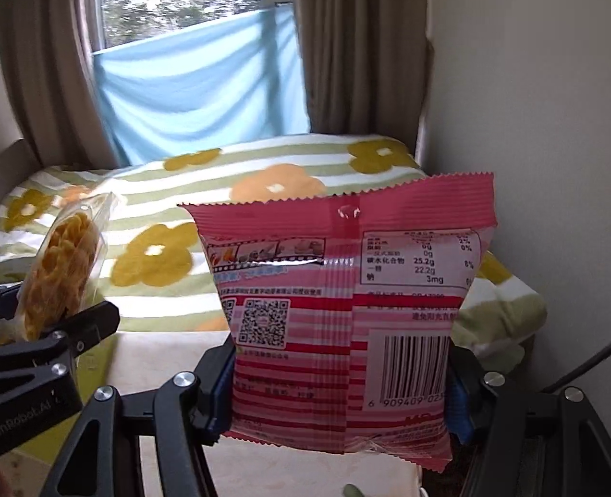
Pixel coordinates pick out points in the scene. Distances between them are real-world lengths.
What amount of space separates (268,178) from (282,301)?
0.912 meters

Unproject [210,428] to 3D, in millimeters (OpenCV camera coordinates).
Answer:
(-27, 48, 66)

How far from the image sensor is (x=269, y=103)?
1.338m

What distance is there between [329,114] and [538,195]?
938 millimetres

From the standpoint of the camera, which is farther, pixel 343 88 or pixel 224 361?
pixel 343 88

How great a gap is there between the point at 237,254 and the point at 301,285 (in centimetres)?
2.8

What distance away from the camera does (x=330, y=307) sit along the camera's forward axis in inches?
3.33

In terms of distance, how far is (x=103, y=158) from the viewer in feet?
4.389

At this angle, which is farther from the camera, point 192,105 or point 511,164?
point 192,105

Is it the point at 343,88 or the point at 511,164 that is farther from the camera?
the point at 343,88

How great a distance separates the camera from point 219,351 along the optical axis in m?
0.094

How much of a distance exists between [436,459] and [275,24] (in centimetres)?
150.9

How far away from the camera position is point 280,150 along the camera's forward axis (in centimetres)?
108.6

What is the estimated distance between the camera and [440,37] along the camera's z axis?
0.884 m

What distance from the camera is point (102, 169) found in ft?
4.395

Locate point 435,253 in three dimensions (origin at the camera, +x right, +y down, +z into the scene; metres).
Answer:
(0.042, 0.002, 0.089)

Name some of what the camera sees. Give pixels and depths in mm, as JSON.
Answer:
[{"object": "floral tablecloth", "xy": [287, 493], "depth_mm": 208}]

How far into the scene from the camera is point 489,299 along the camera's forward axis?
456 mm
